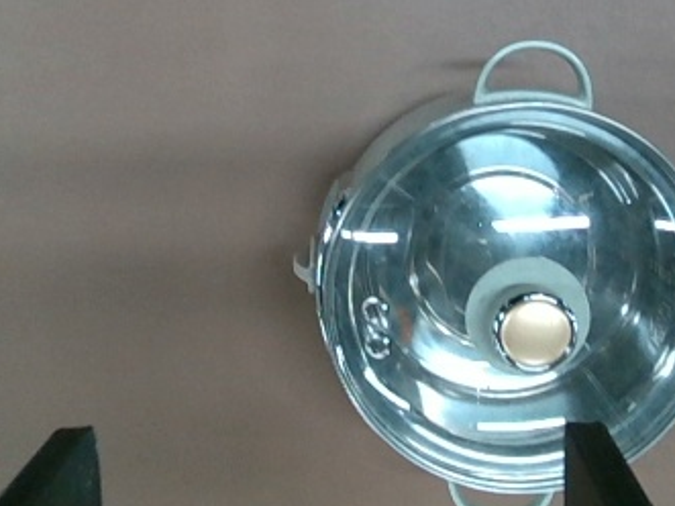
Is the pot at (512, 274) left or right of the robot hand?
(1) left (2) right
2
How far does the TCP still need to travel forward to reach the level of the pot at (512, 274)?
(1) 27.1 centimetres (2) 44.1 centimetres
1
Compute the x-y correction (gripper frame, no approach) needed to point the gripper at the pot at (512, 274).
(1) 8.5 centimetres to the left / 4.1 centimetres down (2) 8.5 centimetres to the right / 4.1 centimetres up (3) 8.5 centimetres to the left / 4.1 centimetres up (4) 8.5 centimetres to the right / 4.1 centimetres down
4
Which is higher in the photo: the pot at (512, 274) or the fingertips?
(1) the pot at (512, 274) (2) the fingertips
1
